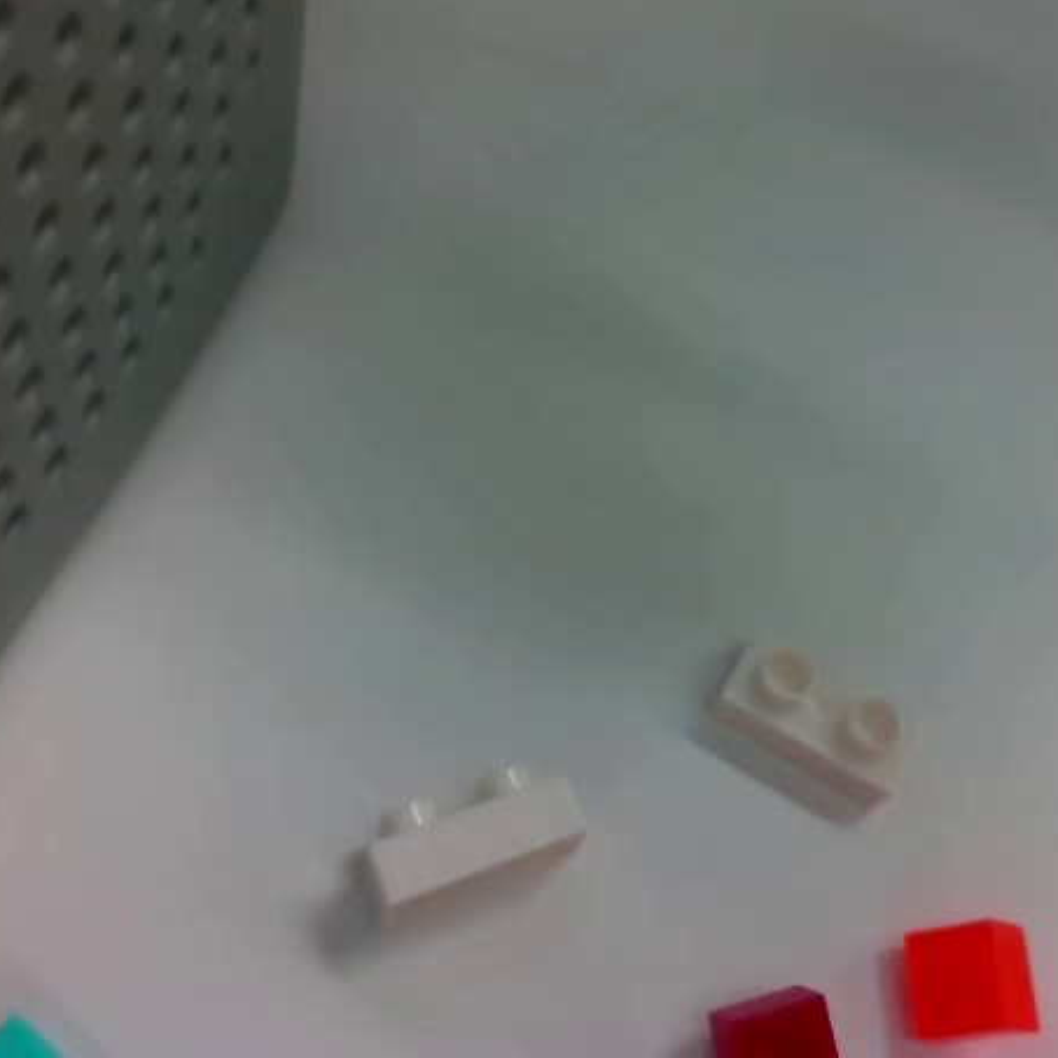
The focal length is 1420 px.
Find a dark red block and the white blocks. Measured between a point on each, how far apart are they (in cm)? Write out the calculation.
Dark red block: pixel (776, 1021), depth ≈ 20.6 cm
White blocks: pixel (475, 841), depth ≈ 20.9 cm
Offset across the image ≈ 5.0 cm
Depth offset = 20.9 − 20.6 = 0.3 cm
Distance = √(offset across the image² + depth offset²) = √(5.0² + 0.3²) = 5.0 cm
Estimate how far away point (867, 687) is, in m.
0.24
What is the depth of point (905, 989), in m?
0.22
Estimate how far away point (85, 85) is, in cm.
16.3
